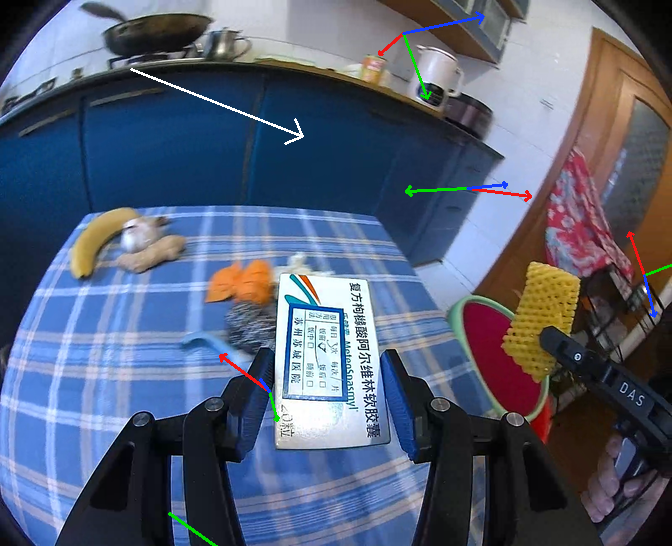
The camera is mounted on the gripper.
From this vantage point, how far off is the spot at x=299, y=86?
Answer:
17.3in
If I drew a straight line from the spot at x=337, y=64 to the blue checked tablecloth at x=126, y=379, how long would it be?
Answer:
49.4in
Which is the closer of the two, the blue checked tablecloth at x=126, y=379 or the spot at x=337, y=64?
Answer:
the blue checked tablecloth at x=126, y=379
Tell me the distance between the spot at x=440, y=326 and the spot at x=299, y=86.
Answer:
21.6in
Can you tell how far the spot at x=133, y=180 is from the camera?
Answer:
15.4in
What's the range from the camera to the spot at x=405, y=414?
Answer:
3.1in
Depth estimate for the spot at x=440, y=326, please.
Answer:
12.2in
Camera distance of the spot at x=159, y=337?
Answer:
7.9in
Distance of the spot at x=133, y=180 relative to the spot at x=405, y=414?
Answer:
23.7in
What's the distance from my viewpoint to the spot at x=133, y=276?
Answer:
9.4in
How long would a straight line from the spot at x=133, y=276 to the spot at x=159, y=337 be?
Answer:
3.8in
